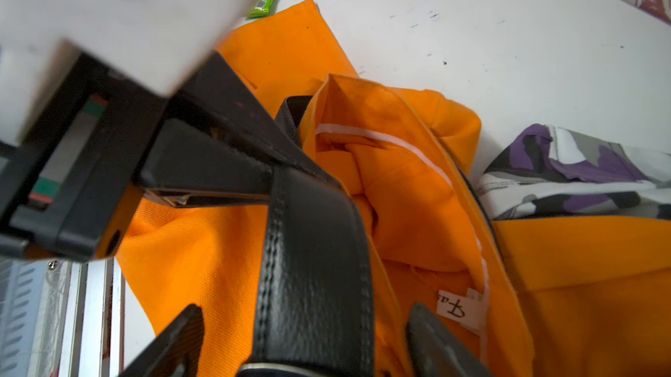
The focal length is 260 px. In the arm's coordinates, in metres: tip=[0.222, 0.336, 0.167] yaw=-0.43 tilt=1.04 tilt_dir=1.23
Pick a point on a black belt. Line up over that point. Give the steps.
Black belt: pixel (312, 259)
Spot straight below the gripper: (306, 316)
Error right in the picture ≈ 0.005 m
Error up in the picture ≈ 0.012 m
Picture right, in the arm's axes = (cos(yaw), sin(yaw)) = (cos(-0.43), sin(-0.43)) = (0.909, -0.417)
Picture up, in the arm's axes = (-sin(yaw), cos(yaw)) = (0.417, 0.909)
Move = error right × picture right + error up × picture up = 0.005 × (0.909, -0.417) + 0.012 × (0.417, 0.909) = (0.010, 0.009) m
Goal = tip + move = (0.222, 0.336) + (0.010, 0.009) = (0.232, 0.345) m
Length of the move = √(0.010² + 0.009²) = 0.013 m
Already lined up (within 0.02 m)? 0.013 < 0.02, so yes
